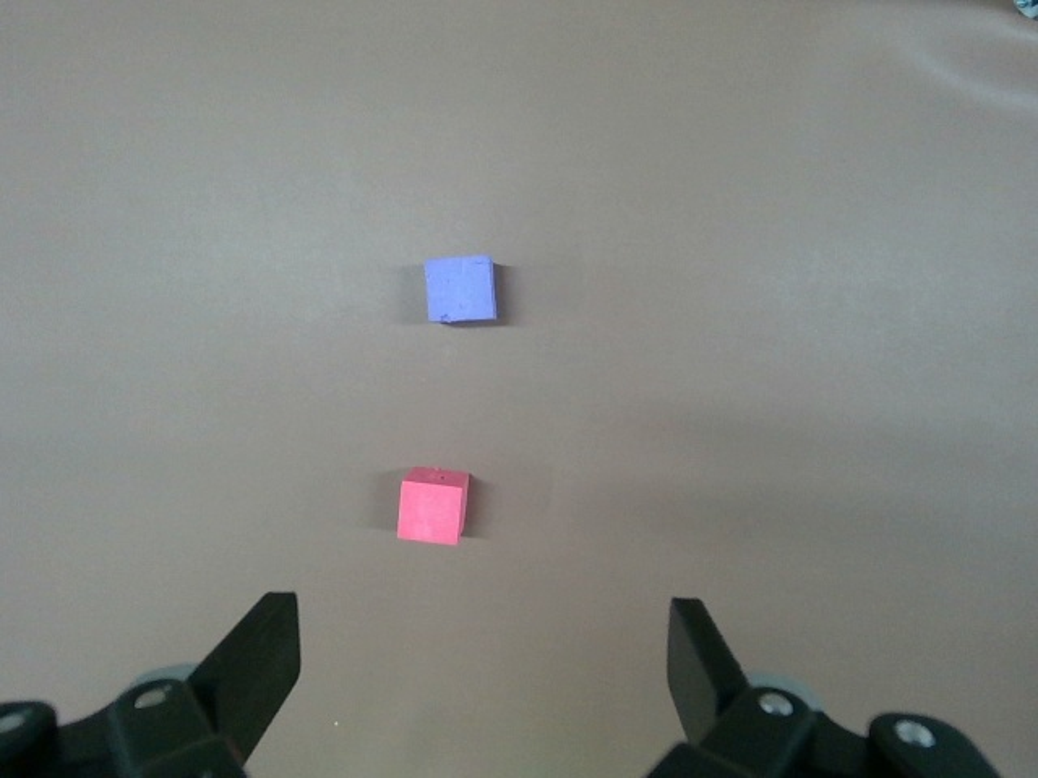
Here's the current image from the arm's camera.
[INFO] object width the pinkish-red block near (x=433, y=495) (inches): 2.5
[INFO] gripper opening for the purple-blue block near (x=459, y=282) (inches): 2.5
